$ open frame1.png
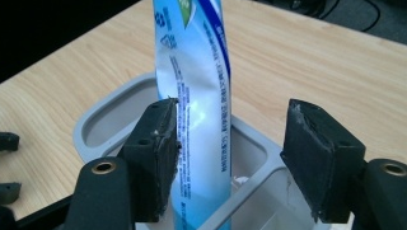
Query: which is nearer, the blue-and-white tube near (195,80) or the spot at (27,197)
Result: It looks like the blue-and-white tube near (195,80) is nearer.
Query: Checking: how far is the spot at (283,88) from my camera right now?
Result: Depth: 0.319 m.
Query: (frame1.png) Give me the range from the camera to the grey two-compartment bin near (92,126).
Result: The camera is 0.179 m from the grey two-compartment bin near (92,126).
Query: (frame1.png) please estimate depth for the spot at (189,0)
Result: Looks like 0.123 m.
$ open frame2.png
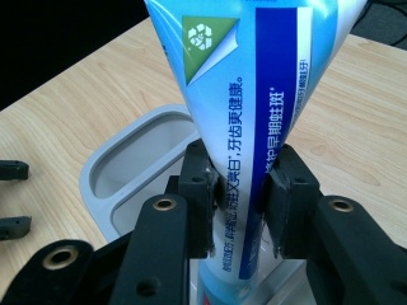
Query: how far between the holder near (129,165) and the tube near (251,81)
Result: About 0.116 m, straight-line.
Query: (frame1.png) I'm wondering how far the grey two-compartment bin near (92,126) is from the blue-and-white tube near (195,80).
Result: It comes to 0.084 m.
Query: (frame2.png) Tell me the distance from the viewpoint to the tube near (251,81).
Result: Roughly 0.070 m.
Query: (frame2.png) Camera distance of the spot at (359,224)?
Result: It's 0.065 m away.
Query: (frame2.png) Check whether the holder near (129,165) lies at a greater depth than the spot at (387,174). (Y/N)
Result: N
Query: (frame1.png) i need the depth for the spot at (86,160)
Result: 0.156 m from the camera.
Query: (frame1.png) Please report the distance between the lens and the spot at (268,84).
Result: Roughly 0.326 m from the viewpoint.
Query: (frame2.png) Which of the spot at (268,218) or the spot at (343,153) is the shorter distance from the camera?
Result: The spot at (268,218) is closest.
